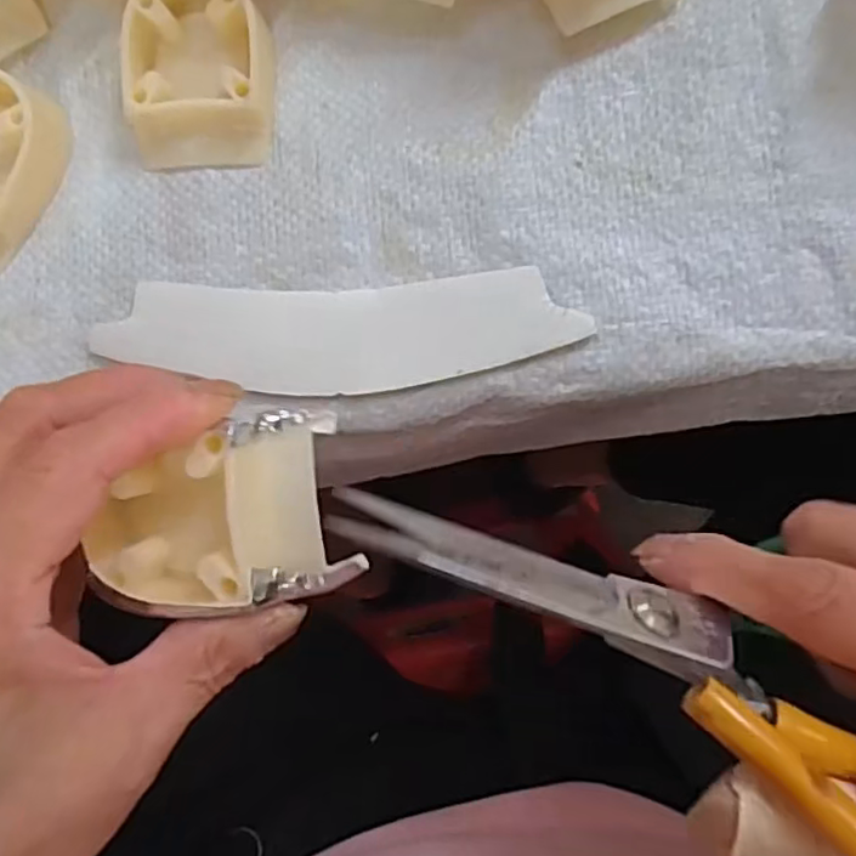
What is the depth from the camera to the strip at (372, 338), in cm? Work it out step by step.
Edge pixels: (89, 347), (595, 325)
Physical span across the line of sight ≈ 16.3 cm
Span in the image = √((595 − 89)² + (347 − 325)²) = 506 px
Focal length ≈ 750 px
Distance from the camera = focal length × physical span / span in the image = 750 × 16.3 / 506 = 24.2 cm
